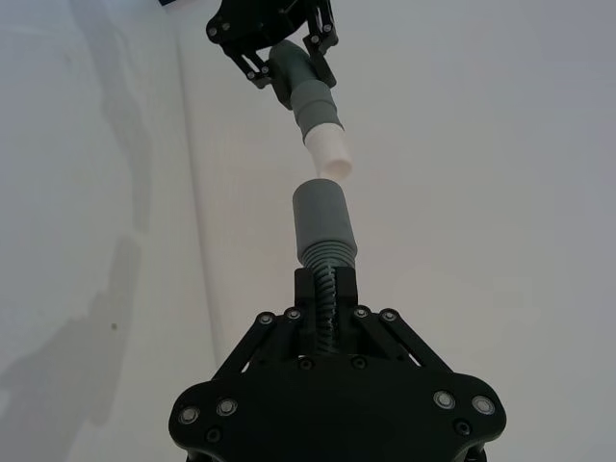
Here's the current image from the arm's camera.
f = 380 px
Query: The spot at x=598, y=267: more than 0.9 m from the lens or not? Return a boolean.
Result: False
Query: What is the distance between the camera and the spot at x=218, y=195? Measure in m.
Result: 0.538 m
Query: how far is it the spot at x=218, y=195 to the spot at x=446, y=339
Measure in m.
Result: 0.354 m
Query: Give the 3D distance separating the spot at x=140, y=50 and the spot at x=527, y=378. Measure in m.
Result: 0.598 m
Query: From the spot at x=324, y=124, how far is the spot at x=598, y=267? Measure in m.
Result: 0.404 m
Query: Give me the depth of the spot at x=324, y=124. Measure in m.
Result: 0.220 m
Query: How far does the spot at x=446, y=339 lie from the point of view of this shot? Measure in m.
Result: 0.447 m
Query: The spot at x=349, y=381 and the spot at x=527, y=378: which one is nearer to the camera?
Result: The spot at x=349, y=381
